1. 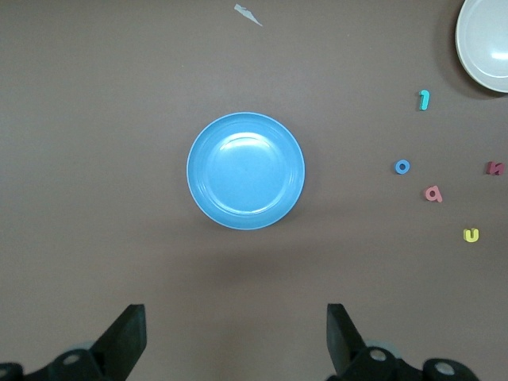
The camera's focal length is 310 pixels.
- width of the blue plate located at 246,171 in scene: 19.8 cm
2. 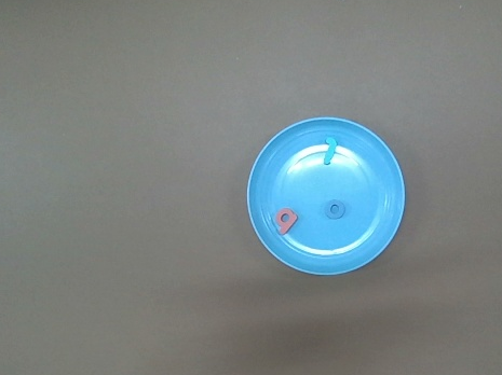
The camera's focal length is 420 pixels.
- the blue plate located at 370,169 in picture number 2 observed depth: 53.3 cm
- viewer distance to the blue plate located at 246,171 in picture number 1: 53.3 cm
